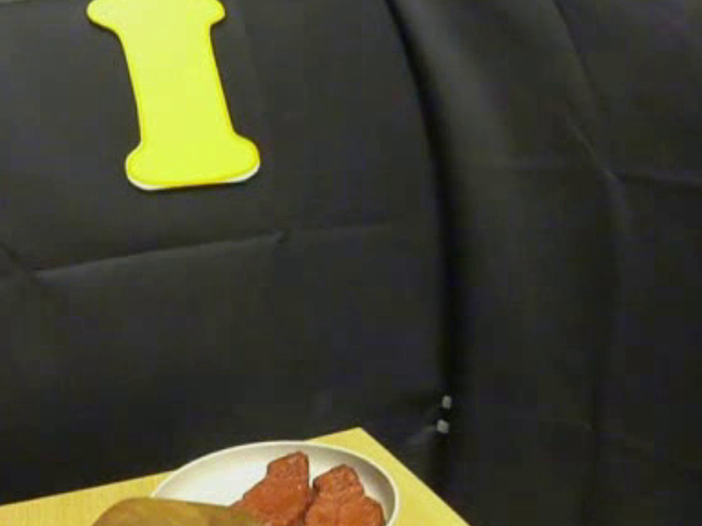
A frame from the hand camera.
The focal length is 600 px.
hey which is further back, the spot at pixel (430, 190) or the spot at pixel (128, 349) The spot at pixel (430, 190)
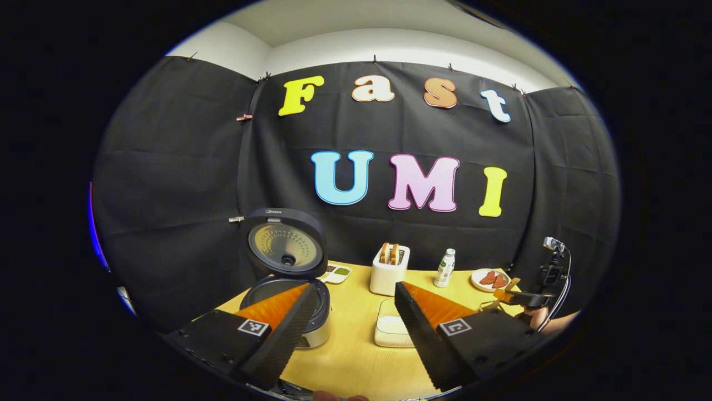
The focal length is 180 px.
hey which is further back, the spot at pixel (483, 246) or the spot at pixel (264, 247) The spot at pixel (483, 246)
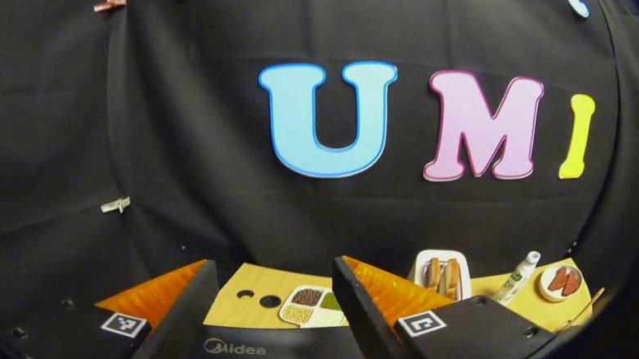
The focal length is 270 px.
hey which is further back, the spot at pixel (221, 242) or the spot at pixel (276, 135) The spot at pixel (221, 242)
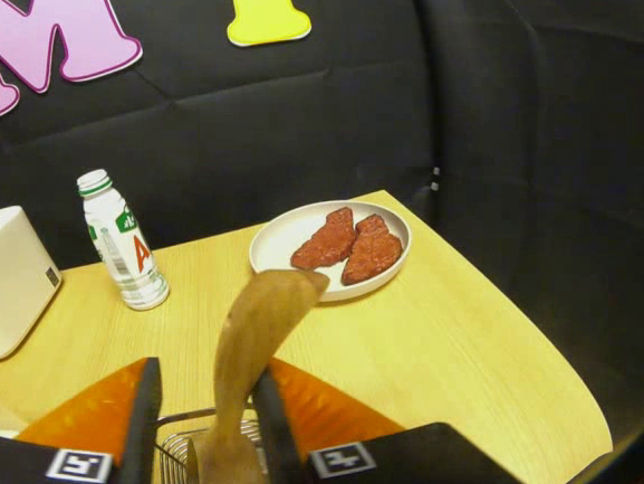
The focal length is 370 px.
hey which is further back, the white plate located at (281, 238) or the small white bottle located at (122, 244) The white plate
